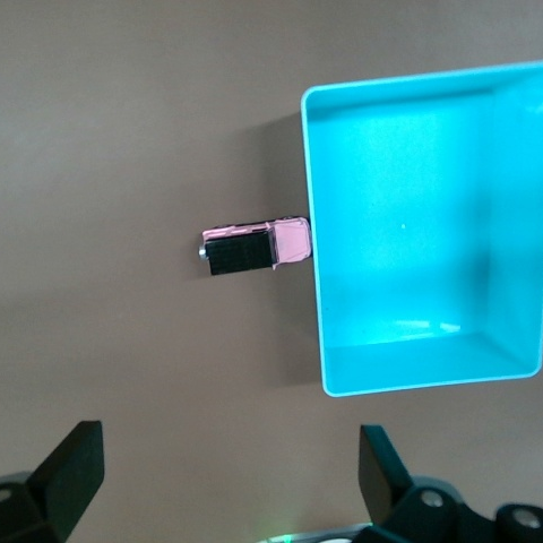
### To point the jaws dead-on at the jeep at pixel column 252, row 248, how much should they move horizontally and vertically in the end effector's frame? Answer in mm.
It's 1 mm to the right and 49 mm up.

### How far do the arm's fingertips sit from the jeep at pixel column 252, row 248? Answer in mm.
The jeep at pixel column 252, row 248 is 346 mm away.

